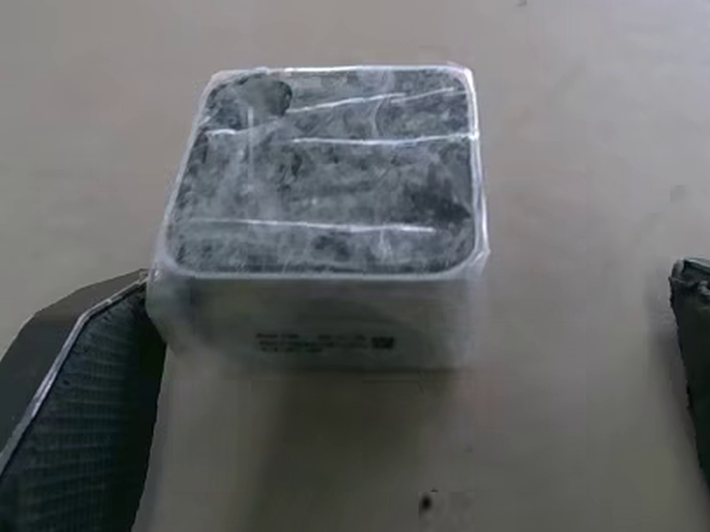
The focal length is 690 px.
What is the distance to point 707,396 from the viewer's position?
0.09m

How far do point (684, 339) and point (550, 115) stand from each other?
0.165ft

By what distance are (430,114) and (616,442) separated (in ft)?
0.17

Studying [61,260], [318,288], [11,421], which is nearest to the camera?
[11,421]

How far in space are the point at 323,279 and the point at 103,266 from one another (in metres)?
0.05

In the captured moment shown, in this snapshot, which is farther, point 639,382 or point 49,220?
point 49,220

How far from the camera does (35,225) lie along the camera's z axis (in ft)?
0.40

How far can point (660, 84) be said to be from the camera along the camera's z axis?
13.2 centimetres

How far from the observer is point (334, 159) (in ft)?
0.32

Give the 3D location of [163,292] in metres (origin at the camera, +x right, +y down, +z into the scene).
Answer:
(-0.024, 0.003, 0.087)

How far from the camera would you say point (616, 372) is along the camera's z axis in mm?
99

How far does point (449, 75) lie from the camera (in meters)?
0.11

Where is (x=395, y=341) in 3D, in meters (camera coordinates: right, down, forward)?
(0.005, 0.010, 0.094)

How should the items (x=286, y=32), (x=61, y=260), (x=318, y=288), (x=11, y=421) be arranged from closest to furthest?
(x=11, y=421)
(x=318, y=288)
(x=61, y=260)
(x=286, y=32)

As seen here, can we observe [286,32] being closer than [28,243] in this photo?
No

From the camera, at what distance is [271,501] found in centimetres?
9.2

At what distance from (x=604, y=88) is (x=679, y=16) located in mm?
32

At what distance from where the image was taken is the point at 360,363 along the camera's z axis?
0.10 m

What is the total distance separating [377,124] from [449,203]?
0.74 inches

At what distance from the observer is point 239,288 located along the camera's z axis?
0.280ft

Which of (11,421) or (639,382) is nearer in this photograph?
(11,421)

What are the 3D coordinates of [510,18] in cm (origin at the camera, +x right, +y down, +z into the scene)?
(3.4, -5.4, 14.9)

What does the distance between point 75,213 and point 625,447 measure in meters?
0.10
